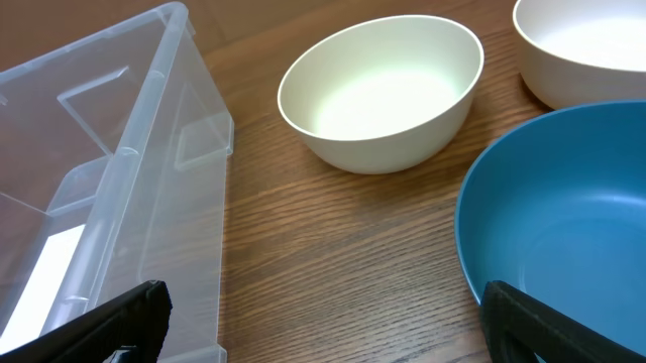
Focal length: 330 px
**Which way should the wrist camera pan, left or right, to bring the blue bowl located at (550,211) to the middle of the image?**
right

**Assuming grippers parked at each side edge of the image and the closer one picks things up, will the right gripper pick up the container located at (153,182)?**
no

